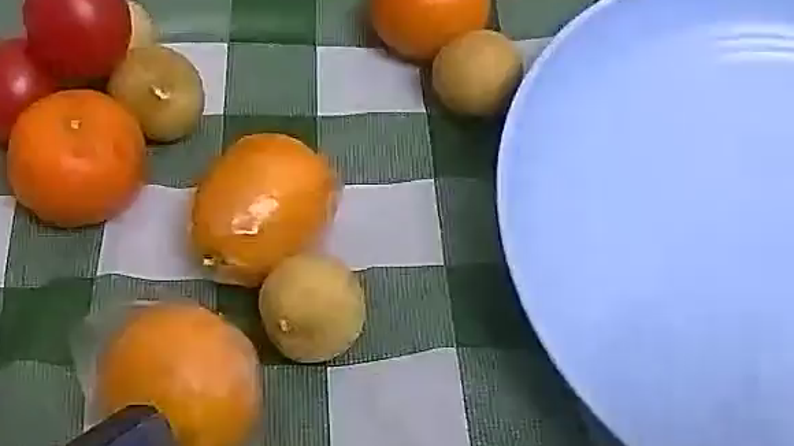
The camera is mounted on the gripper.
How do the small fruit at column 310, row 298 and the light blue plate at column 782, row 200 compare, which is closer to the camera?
the small fruit
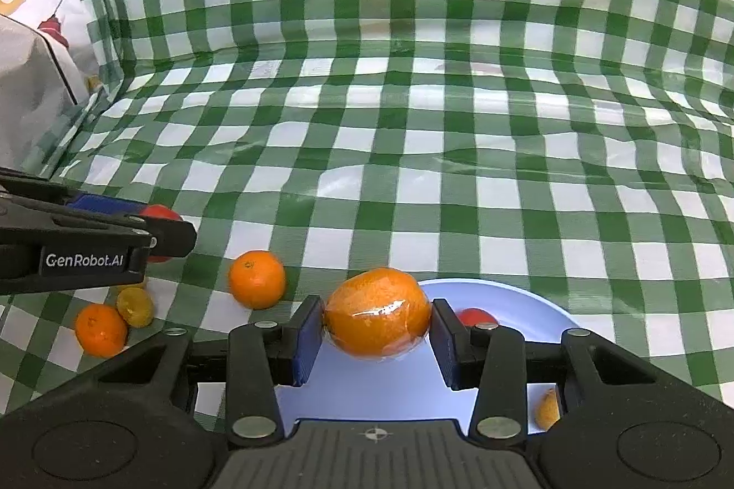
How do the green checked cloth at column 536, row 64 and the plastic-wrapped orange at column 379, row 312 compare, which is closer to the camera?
the plastic-wrapped orange
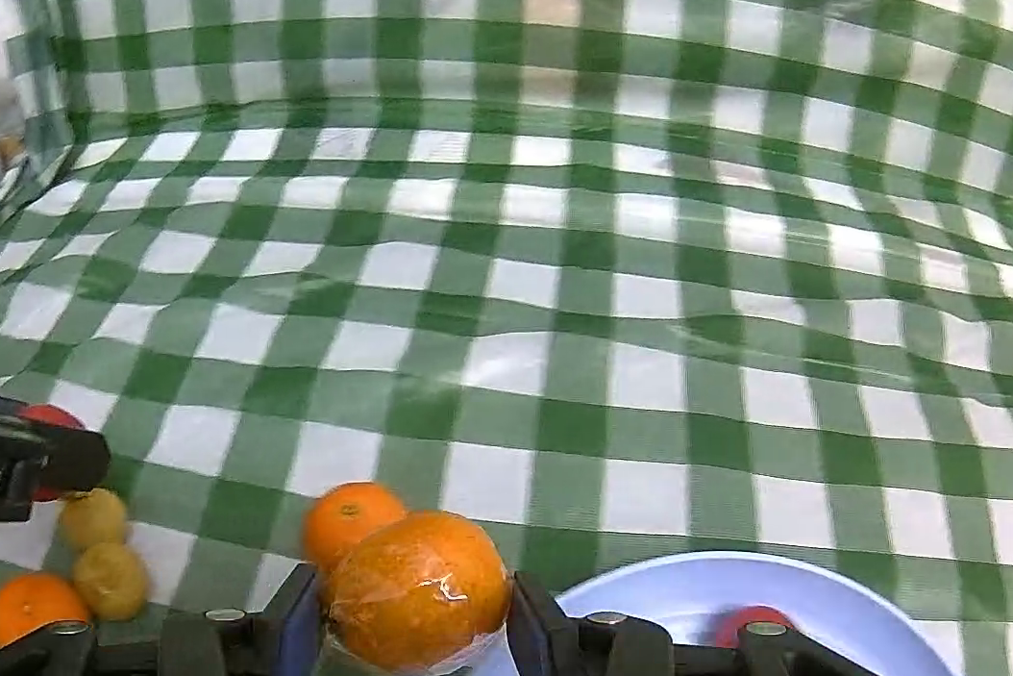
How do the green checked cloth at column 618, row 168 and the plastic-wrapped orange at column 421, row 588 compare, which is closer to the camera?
the plastic-wrapped orange
